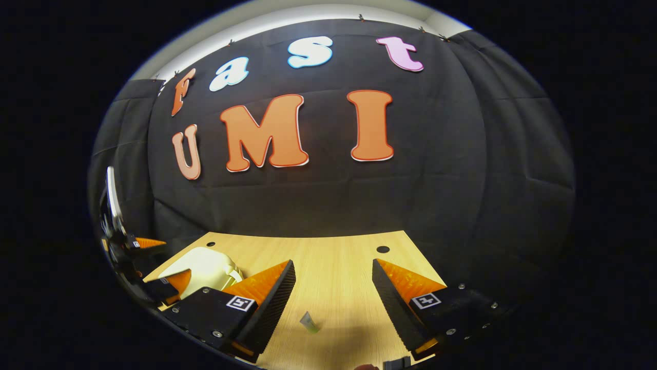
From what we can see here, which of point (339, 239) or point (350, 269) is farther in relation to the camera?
point (339, 239)

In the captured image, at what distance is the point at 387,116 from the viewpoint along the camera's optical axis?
51.4 centimetres

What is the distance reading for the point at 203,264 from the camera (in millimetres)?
316

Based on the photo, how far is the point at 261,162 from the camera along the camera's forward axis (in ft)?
1.93

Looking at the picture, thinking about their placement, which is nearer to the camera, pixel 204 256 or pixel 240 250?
pixel 204 256

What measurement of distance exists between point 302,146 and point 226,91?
1.498 feet

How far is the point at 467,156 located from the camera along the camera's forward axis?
1.708ft

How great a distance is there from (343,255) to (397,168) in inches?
16.92

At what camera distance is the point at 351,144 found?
0.56 metres

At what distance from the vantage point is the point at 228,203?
674 millimetres

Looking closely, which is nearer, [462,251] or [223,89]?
[223,89]

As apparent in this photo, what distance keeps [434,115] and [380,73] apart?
0.916 ft

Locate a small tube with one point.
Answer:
(308, 322)

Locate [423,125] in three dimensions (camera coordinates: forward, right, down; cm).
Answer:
(51.8, 36.0, -28.4)

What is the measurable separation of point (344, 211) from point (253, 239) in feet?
1.58

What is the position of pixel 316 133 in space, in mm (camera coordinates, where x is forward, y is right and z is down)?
(545, -45, -227)

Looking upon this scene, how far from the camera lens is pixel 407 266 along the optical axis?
1.534 feet

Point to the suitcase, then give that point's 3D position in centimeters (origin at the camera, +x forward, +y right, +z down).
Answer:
[203,270], at (29.5, -33.9, 24.1)

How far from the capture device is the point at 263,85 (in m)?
0.47
